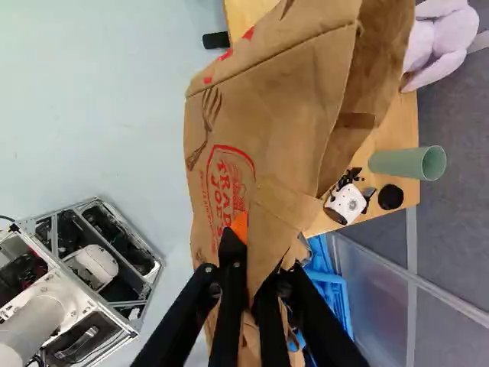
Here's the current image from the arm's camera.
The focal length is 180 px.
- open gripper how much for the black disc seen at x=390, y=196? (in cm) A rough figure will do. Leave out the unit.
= 9
